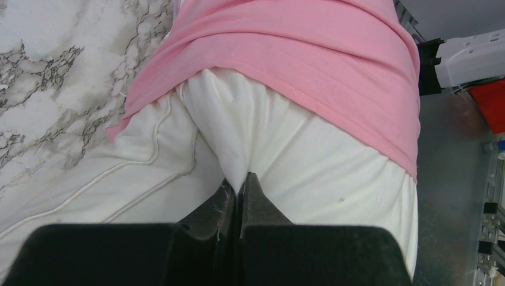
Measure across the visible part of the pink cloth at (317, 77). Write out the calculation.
Physical span: about 20.5 cm
Edges: (152, 56), (417, 91)
Span in pixels = sqrt((417 - 152)^2 + (91 - 56)^2) = 267 px
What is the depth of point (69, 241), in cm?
3.3
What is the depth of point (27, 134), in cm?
27.6
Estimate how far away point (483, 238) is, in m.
0.646
